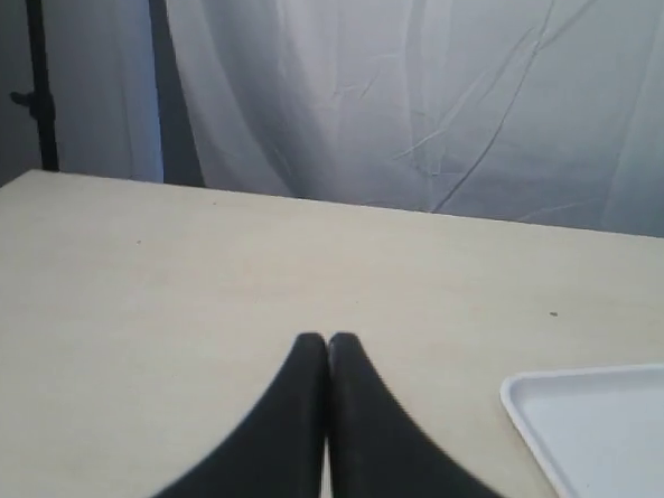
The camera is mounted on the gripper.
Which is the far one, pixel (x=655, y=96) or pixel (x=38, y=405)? pixel (x=655, y=96)
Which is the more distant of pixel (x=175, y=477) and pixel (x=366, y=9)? pixel (x=366, y=9)
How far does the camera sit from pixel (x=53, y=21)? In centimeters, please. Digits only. 77.9
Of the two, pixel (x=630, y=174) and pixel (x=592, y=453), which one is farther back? pixel (x=630, y=174)
